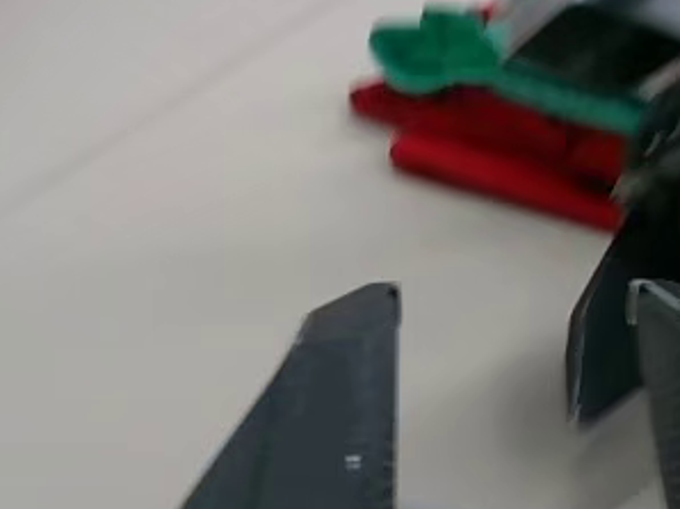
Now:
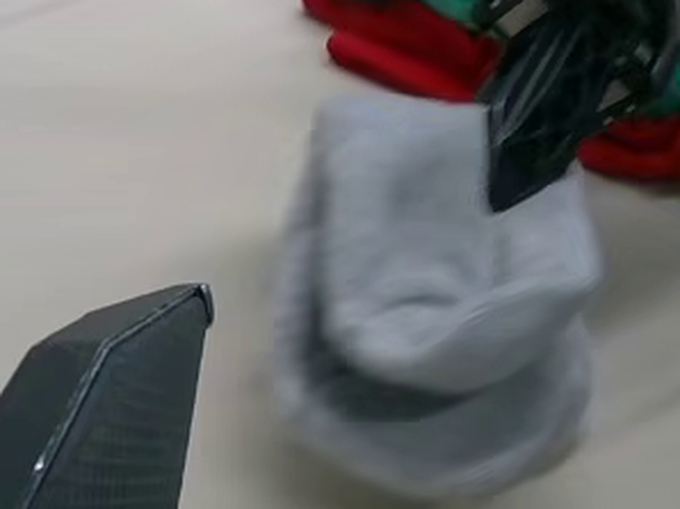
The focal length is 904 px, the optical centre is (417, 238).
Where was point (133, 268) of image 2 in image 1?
hidden
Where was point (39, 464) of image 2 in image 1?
on the gripper
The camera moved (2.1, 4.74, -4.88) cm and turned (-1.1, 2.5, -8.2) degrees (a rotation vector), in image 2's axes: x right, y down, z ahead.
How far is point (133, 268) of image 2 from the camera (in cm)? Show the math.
Same point in image 1: hidden, so can't triangulate
Depth by eye ≈ 26.7 cm
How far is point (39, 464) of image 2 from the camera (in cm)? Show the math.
Same point in image 1: it moves with the camera, so can't triangulate
Depth by eye ≈ 6.2 cm
